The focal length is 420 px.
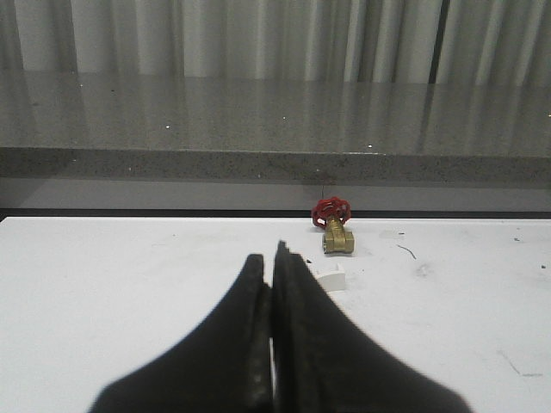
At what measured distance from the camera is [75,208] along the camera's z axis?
572 millimetres

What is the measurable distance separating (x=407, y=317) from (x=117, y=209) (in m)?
0.396

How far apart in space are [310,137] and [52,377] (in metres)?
0.423

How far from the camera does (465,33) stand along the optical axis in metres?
1.118

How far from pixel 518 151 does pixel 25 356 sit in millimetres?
610

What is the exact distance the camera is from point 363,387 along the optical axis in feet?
0.197

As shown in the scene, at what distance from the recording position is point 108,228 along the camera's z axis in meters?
0.536

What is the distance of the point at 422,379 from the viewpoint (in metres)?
0.064

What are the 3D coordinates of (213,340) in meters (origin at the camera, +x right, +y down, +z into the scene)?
(-0.011, 0.027, 0.075)

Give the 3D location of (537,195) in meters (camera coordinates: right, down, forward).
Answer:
(0.364, 0.012, 0.592)

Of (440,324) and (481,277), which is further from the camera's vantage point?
(481,277)

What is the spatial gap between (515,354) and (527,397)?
44mm

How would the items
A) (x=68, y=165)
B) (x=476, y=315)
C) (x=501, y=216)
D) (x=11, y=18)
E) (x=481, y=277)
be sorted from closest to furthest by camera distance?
(x=476, y=315) → (x=481, y=277) → (x=68, y=165) → (x=501, y=216) → (x=11, y=18)

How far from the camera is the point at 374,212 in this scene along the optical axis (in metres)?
0.597

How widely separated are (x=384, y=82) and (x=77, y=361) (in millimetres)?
976

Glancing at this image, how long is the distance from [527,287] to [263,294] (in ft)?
1.448

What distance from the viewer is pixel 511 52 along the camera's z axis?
116.3 centimetres

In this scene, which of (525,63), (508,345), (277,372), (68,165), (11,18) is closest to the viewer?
(277,372)

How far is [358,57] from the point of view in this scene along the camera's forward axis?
3.364ft

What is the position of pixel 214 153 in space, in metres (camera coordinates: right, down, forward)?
(-0.079, -0.043, 0.542)

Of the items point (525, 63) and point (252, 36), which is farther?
point (525, 63)

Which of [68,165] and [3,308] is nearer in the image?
[3,308]

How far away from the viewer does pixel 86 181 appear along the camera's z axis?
55.4 cm
